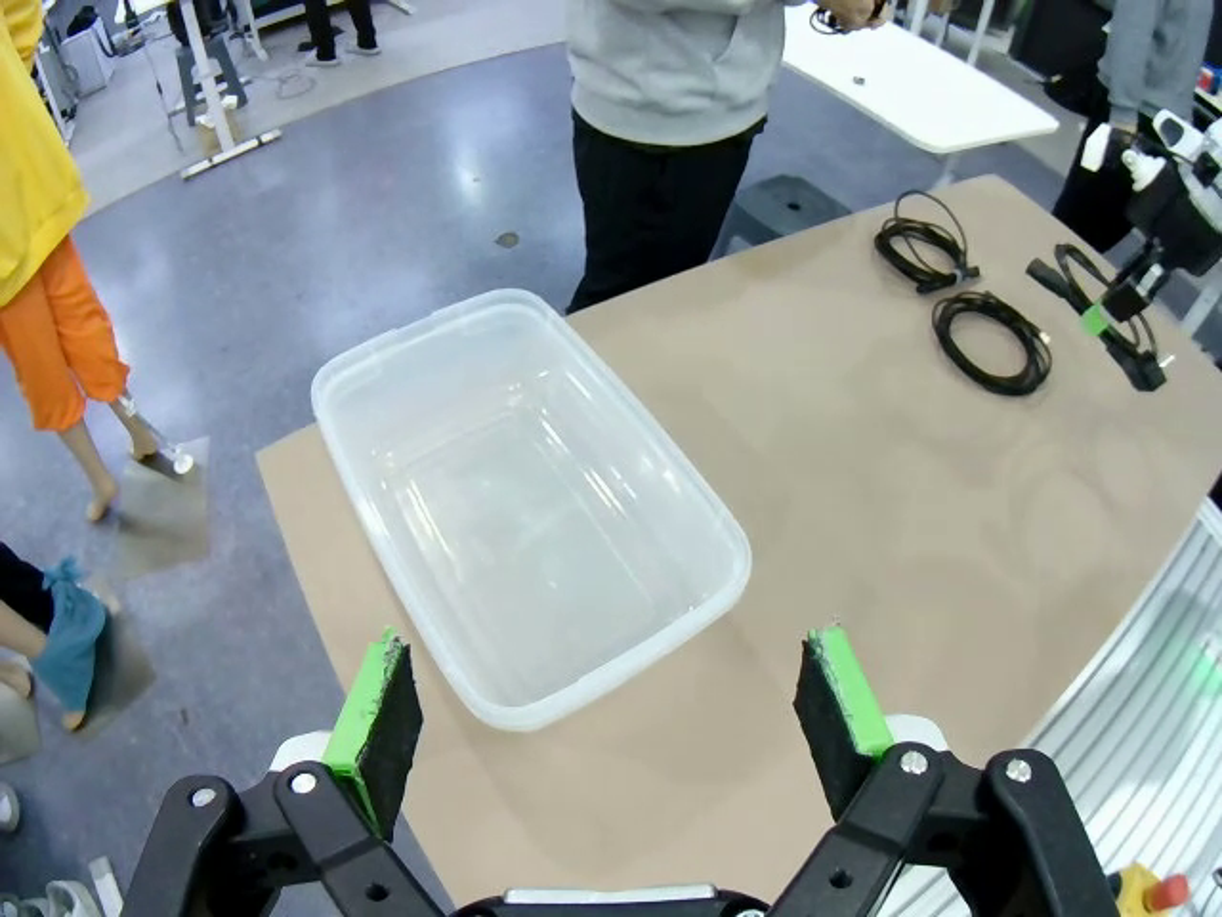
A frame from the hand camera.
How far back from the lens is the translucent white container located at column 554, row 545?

~56.4 cm

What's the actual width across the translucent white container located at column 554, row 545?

~21.4 cm

